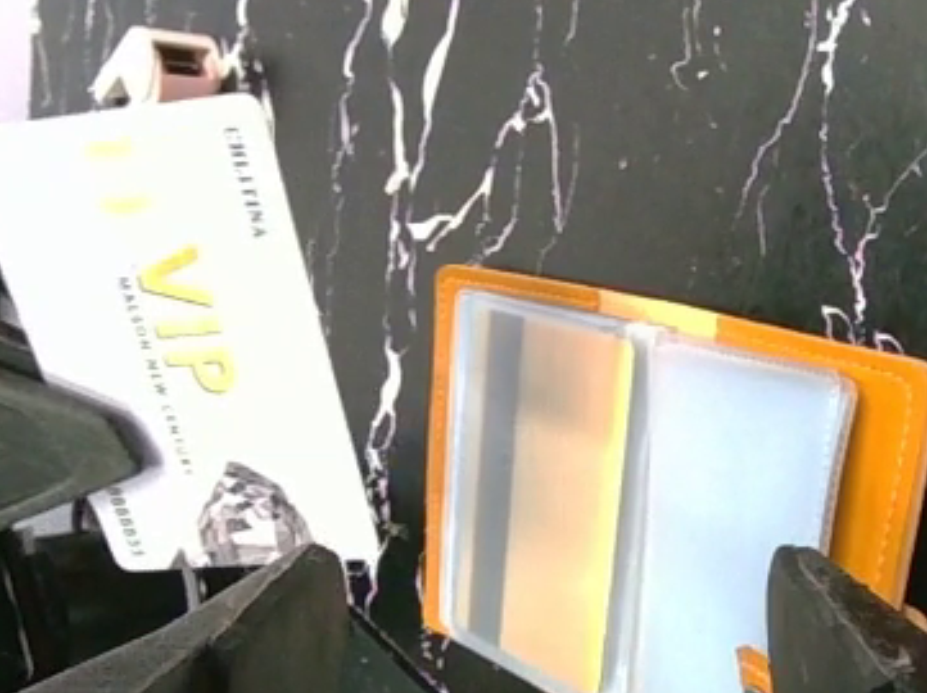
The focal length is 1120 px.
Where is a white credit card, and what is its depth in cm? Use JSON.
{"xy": [129, 196], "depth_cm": 17.6}
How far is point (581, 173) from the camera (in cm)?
26.7
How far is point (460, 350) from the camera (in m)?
0.287
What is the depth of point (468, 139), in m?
0.298
